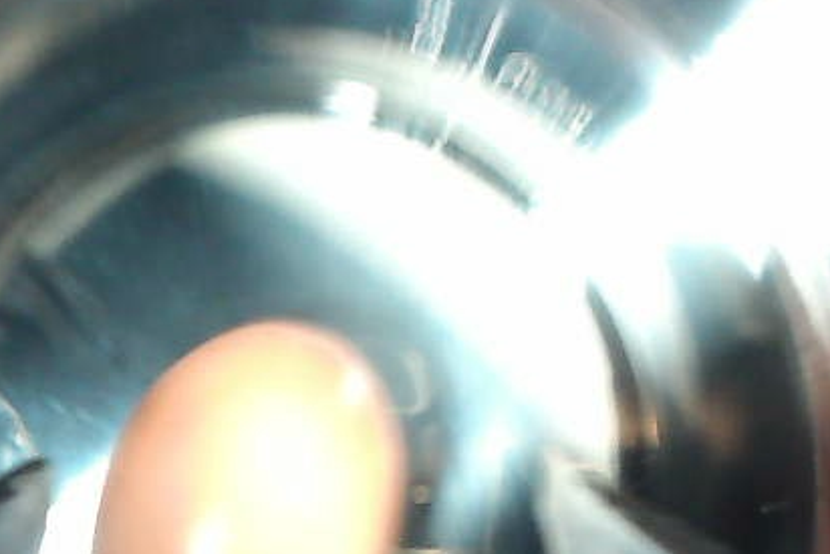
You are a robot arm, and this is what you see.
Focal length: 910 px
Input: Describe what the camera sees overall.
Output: A smooth, rounded orange-tan object rises from the bottom of the view, in front of a dark bluish surface. A shiny curved rim arcs around it, and strong white glare covers much of the right side. The picture is blurry, so it is hard to tell exactly what the objects are.
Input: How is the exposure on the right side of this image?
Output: Badly overexposed, with white glare
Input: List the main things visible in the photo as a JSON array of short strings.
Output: ["smooth rounded orange-tan object", "shiny curved rim", "dark bluish surface", "bright white glare"]
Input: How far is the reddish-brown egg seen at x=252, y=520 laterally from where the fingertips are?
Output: Close to 0.8 cm to the left.
